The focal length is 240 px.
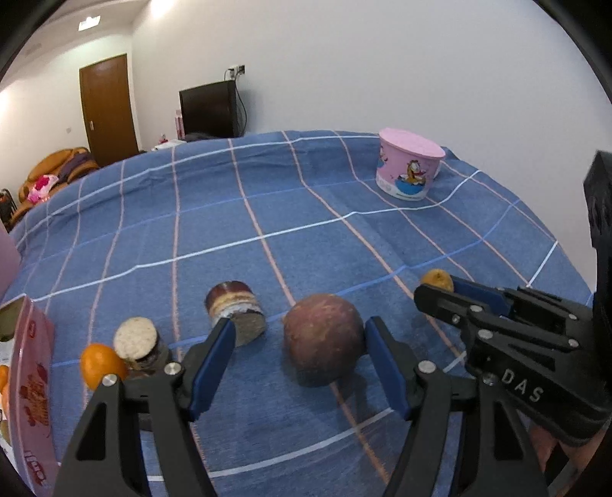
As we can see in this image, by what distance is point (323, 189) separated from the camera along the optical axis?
30.9 centimetres

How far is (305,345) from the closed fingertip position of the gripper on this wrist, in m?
0.025

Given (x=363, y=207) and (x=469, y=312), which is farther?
(x=363, y=207)

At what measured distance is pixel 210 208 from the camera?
268 mm

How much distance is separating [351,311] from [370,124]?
1.073 metres

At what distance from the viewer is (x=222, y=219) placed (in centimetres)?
25.1

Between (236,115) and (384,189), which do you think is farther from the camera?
(236,115)

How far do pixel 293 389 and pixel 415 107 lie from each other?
1.048 metres

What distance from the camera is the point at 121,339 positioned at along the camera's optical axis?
108 millimetres

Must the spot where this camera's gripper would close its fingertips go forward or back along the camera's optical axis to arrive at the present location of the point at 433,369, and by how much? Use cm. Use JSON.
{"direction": "back", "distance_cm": 6.1}

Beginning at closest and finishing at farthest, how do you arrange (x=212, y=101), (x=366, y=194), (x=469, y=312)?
(x=469, y=312) → (x=366, y=194) → (x=212, y=101)

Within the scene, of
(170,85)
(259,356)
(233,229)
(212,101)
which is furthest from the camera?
(170,85)

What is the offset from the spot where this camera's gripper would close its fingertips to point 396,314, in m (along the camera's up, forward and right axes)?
(-0.005, 0.031, 0.072)

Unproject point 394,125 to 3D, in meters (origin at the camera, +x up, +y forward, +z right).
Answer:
(0.594, 0.837, 0.418)

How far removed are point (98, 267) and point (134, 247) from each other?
52 millimetres

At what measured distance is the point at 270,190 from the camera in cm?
30.3

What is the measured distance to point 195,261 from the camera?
7.89 inches

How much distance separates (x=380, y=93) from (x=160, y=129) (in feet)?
9.324

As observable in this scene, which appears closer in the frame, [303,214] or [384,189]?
[303,214]

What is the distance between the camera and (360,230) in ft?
0.765

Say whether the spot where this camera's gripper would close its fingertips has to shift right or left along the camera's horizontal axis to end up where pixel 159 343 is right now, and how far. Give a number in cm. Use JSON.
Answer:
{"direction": "left", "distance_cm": 8.5}

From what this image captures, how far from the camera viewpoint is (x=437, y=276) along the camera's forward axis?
13.5 centimetres

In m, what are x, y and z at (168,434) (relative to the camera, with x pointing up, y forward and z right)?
(-0.047, 0.043, -0.036)

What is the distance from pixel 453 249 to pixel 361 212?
0.388 ft

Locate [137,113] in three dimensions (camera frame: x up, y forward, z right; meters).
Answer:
(2.513, 2.655, -2.757)

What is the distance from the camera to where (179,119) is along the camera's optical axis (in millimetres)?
1685

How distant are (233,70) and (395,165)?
159.4cm
